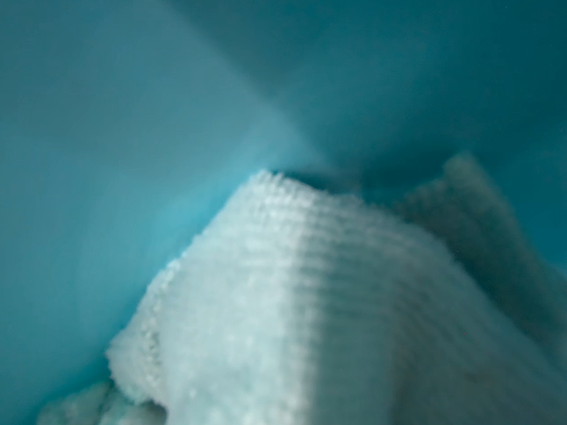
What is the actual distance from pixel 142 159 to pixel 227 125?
0.054 feet

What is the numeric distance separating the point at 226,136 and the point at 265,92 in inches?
0.45

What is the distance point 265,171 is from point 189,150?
0.68 inches

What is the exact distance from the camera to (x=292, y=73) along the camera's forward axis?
5.4 centimetres

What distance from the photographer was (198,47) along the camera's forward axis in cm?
4.9

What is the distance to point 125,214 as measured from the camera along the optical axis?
0.217 feet

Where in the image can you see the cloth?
[308, 324]

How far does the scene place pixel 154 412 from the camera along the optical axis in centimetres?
8.1

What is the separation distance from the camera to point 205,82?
53 millimetres

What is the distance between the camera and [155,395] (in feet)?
0.256

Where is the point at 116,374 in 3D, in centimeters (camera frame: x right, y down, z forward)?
(-4.5, 4.1, 8.5)

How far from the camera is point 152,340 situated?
7.7 cm

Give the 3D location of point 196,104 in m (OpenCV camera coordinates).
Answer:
(-0.015, -0.018, 0.054)

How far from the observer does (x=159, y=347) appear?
0.250ft
